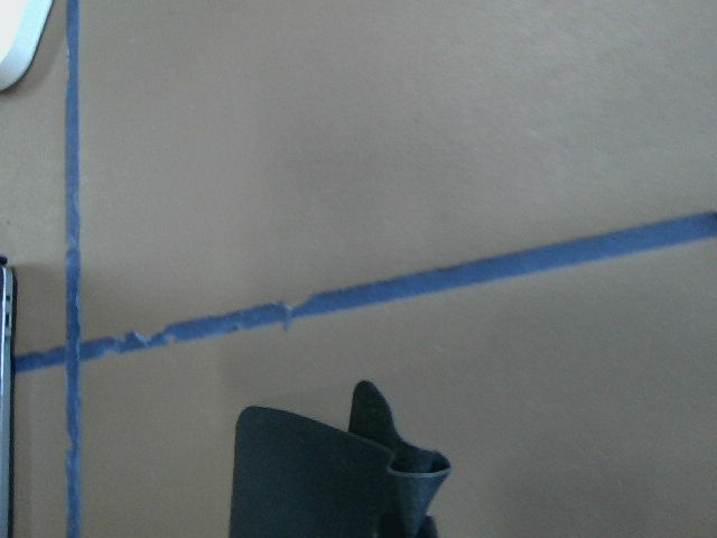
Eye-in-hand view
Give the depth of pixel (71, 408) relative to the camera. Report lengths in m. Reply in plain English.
Measured from the camera, pixel (71, 408) is 0.27 m away.
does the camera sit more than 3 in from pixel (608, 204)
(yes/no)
yes
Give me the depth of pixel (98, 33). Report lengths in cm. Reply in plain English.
Looking through the camera, pixel (98, 33) is about 32 cm away.
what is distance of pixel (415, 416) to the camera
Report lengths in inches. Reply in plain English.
Seen from the camera, pixel (415, 416) lies at a depth of 8 in.
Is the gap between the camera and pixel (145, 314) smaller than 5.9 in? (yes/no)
no
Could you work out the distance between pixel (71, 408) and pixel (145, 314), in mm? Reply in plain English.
The real-world distance between pixel (71, 408) and pixel (145, 314) is approximately 63 mm.
